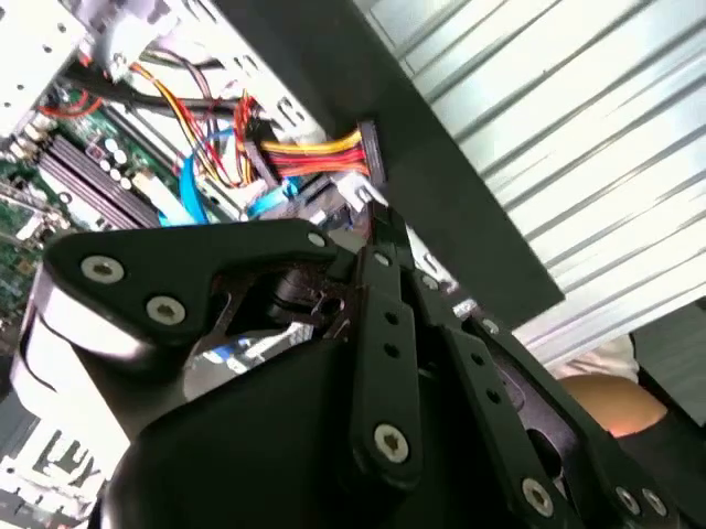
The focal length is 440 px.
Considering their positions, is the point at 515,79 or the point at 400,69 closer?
the point at 400,69

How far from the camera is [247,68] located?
0.156 metres

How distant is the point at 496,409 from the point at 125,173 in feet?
1.087

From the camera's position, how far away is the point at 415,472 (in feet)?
0.204

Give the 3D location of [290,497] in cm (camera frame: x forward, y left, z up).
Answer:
(5.9, 0.8, -3.2)

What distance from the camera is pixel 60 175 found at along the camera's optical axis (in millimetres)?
329

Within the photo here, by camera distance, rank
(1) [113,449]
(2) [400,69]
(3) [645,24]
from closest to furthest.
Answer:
1. (1) [113,449]
2. (2) [400,69]
3. (3) [645,24]

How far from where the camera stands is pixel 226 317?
0.325ft

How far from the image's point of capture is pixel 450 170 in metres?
0.174

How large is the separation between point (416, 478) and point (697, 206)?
43.8 centimetres

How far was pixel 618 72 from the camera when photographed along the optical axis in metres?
0.317

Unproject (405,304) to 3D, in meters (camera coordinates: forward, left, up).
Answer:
(0.101, -0.012, -0.010)

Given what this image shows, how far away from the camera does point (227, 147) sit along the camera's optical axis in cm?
31.7

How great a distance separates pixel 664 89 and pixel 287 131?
313mm

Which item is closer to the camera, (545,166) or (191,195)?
(191,195)

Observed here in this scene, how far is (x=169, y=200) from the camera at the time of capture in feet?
1.116

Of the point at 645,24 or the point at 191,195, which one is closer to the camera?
the point at 191,195

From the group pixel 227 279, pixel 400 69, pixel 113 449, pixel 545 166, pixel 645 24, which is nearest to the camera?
pixel 113 449

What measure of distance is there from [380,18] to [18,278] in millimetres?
378

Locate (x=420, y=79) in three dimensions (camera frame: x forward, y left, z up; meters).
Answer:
(0.320, -0.051, 0.134)

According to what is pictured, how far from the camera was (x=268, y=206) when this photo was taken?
28.6cm

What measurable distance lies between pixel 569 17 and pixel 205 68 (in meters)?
0.255

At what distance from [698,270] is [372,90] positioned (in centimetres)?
42.0
